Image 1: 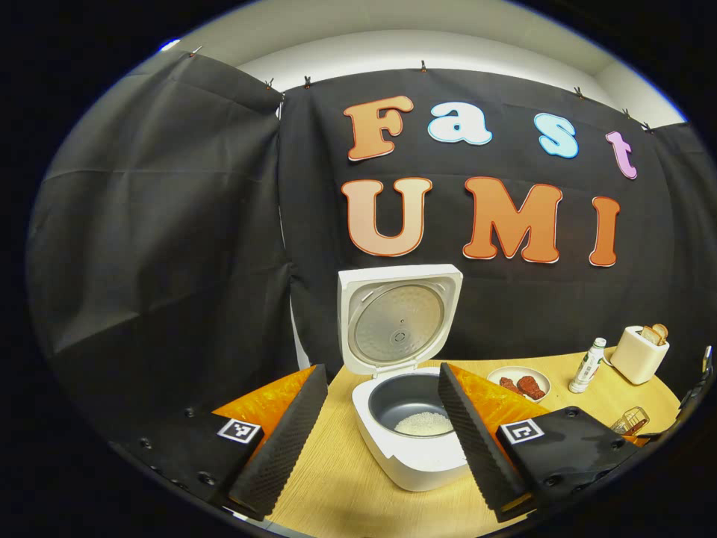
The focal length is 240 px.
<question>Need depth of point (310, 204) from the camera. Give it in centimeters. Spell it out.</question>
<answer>ninety centimetres</answer>
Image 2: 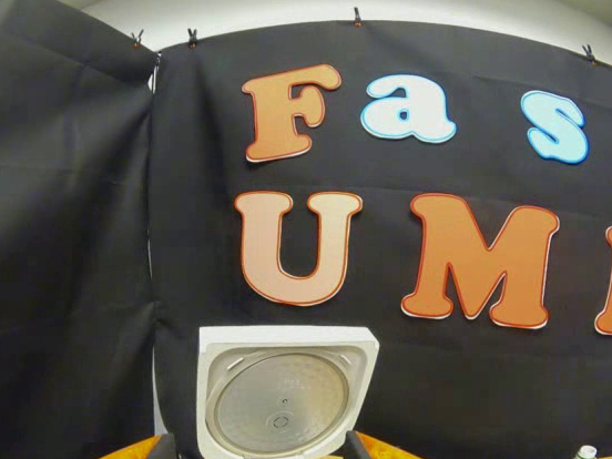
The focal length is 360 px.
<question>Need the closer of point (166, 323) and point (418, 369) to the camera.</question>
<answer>point (418, 369)</answer>
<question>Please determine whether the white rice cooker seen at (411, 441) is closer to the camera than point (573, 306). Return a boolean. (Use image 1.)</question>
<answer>true</answer>
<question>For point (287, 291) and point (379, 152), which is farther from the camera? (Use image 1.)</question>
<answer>point (287, 291)</answer>
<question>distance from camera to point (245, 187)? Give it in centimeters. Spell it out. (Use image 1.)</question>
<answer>seventy-five centimetres</answer>
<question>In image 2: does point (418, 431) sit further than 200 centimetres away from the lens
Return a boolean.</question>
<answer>false</answer>
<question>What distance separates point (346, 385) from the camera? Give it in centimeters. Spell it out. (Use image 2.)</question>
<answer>forty-two centimetres</answer>
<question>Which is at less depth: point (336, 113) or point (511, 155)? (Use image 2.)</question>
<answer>point (511, 155)</answer>
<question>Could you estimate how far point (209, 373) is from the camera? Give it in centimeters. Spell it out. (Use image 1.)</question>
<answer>fifty-seven centimetres</answer>
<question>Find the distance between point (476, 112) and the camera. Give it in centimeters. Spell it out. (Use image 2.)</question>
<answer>seventy-nine centimetres</answer>
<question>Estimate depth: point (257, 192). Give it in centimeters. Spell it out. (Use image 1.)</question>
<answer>eighty centimetres</answer>
